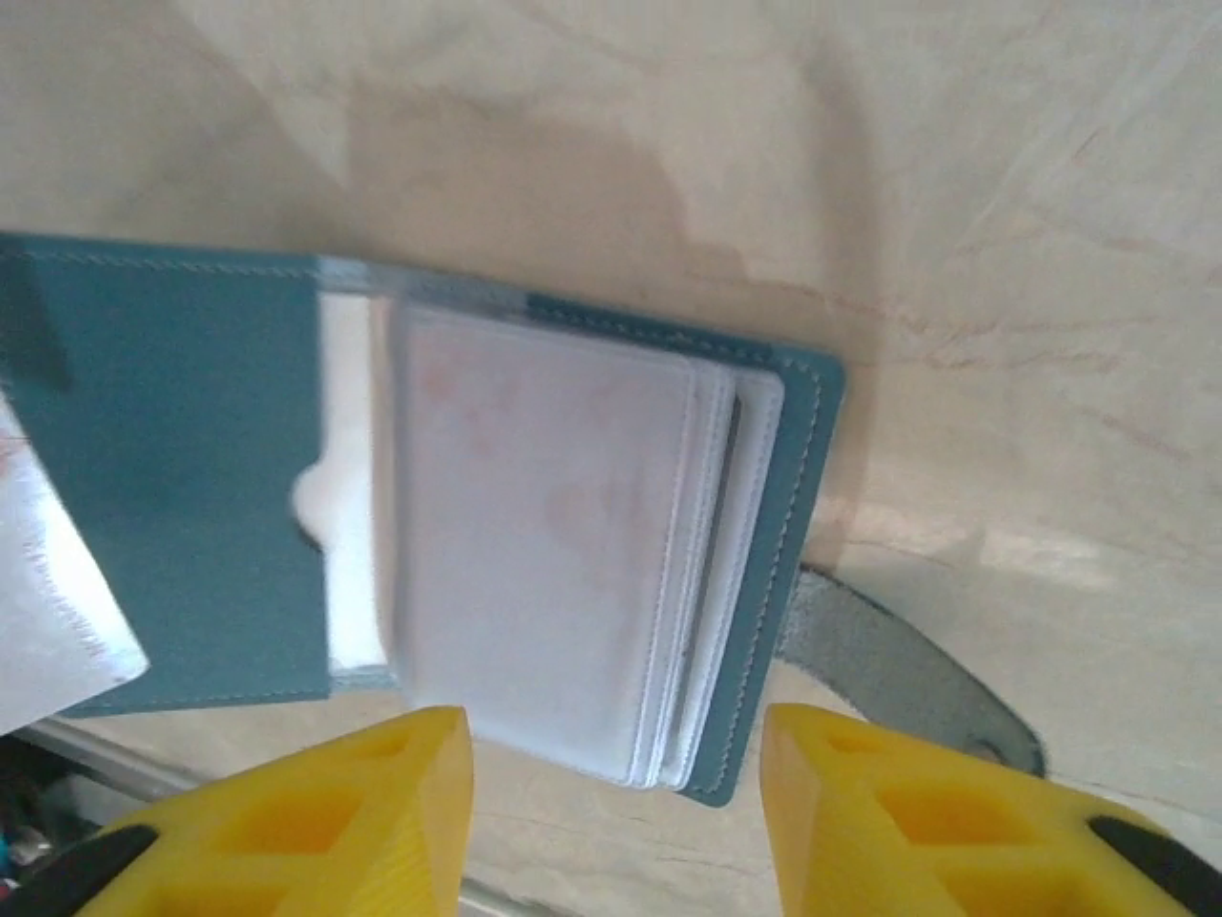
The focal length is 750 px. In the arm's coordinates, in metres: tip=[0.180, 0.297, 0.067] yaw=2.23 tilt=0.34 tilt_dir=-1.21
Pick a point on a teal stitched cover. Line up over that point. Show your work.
Teal stitched cover: pixel (159, 371)
Where the gripper would land: (696, 567)
Error right in the image ≈ -0.095 m
Error up in the image ≈ 0.034 m
Image right, in the arm's axes = (cos(yaw), sin(yaw)) = (cos(2.23), sin(2.23)) = (-0.612, 0.790)
Image up, in the arm's axes = (-sin(yaw), cos(yaw)) = (-0.790, -0.612)
Move = error right × image right + error up × image up = -0.095 × (-0.612, 0.790) + 0.034 × (-0.790, -0.612) = (0.031, -0.096) m
Goal = tip + move = (0.180, 0.297) + (0.031, -0.096) = (0.211, 0.201) m
Distance to move = √(0.031² + (-0.096)²) = 0.101 m
Lined up before moving (within 0.02 m)? 0.101 ≥ 0.02, so no
